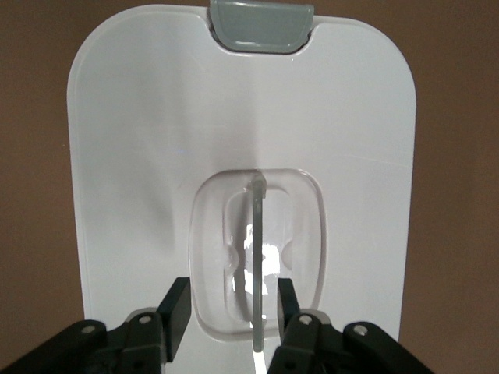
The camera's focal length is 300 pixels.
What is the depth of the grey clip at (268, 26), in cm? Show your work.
True size ≈ 6.1 cm
Edge pixels: (213, 24), (310, 29)
Size in the image = √((310 − 213)² + (29 − 24)²) = 97 px
Distance = focal length × true size ÷ size in the image = 300 × 6.1 ÷ 97 = 18.9 cm
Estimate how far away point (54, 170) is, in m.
0.298
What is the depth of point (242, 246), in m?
0.210
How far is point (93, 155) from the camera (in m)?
0.184
